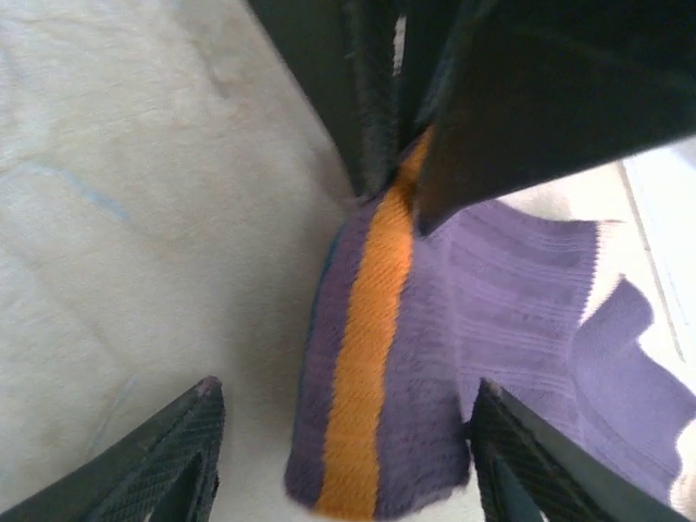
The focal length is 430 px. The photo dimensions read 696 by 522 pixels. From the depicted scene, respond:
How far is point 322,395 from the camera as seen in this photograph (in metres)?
0.08

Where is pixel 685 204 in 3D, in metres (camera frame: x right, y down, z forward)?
(0.220, -0.034, 0.274)

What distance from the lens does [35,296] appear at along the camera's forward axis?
8.1cm

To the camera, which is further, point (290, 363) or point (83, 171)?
point (290, 363)

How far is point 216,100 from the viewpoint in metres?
0.10

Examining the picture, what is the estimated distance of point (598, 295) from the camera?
0.16m

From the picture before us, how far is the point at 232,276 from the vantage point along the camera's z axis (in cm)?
10.3

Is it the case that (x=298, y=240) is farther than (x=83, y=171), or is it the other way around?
(x=298, y=240)

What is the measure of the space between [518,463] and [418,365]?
0.079 feet

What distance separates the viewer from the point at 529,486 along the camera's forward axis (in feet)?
0.23

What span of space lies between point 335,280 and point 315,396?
0.02 meters

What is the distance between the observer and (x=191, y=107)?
0.330 feet

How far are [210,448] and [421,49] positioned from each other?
0.09 m

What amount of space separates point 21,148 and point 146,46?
0.114 ft

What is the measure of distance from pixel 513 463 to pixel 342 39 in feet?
0.24

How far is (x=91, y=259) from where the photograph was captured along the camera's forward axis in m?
0.09

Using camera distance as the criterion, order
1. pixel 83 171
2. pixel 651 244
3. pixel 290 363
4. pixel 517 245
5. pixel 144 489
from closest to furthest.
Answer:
pixel 144 489
pixel 83 171
pixel 290 363
pixel 517 245
pixel 651 244

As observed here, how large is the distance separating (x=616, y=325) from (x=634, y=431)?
5.5 centimetres

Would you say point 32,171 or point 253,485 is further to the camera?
point 253,485

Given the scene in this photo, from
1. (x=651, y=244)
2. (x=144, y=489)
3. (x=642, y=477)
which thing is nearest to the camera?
(x=144, y=489)

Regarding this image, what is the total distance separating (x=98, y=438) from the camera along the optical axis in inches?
3.37

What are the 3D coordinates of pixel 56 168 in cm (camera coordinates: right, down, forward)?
(-5.8, -1.8, 8.5)

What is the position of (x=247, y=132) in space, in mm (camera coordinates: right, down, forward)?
(-25, -32, 108)
